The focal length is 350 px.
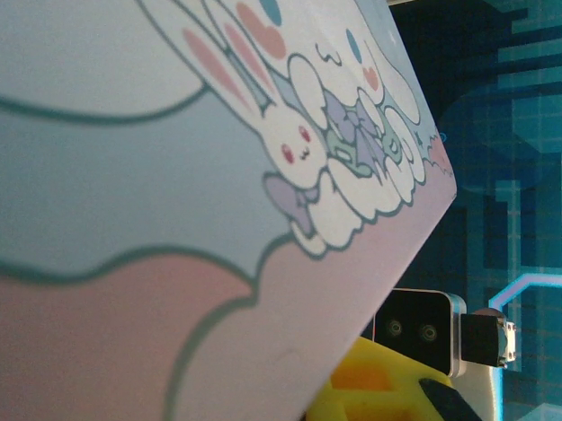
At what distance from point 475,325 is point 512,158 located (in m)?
0.492

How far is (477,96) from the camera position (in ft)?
1.880

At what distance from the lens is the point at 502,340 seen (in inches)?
6.45

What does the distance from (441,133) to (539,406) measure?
449mm

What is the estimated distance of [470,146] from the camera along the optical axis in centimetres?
57.6

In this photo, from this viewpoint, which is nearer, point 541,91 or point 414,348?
point 414,348

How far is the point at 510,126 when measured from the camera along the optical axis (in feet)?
1.816

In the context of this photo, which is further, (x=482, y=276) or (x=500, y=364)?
(x=482, y=276)

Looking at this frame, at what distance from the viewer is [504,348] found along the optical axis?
0.165 metres

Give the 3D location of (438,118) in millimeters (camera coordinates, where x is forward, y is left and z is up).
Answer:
(597, -270, 159)

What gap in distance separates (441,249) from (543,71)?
318mm

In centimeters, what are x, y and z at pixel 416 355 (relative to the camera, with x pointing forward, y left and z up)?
(17.2, -6.7, -7.1)

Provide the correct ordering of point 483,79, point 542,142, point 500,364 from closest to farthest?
point 500,364
point 542,142
point 483,79

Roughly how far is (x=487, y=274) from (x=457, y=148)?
21.1 cm

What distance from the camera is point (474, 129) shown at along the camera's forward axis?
0.574 metres

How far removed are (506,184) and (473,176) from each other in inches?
1.94

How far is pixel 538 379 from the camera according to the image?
52.7 centimetres

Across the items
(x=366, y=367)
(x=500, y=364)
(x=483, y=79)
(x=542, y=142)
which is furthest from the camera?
(x=483, y=79)

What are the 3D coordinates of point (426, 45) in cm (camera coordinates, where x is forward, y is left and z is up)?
(60.8, -25.6, 29.0)

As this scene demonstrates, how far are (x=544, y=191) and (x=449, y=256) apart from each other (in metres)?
0.170

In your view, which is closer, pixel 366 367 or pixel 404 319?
pixel 366 367

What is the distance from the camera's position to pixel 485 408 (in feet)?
0.520

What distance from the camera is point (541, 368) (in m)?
0.526
